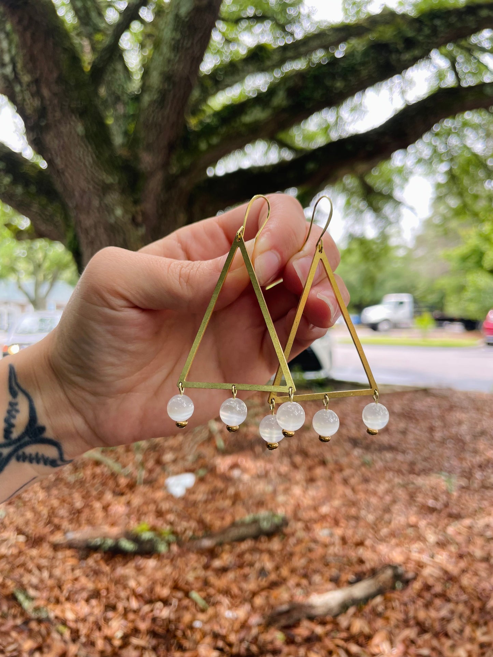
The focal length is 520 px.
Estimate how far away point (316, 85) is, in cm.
127.8
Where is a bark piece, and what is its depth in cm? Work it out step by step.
Pixel: (168, 537)
Edge pixels: (59, 545), (286, 523)
Apparent size = √((286 - 59)² + (545 - 523)²) = 228 px
Actual size ≈ 45.0 cm
Depth = focal length × actual size / apparent size = 520 × 45.0 / 228 = 102.6 cm
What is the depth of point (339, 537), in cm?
105.1
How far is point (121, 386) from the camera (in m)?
0.588
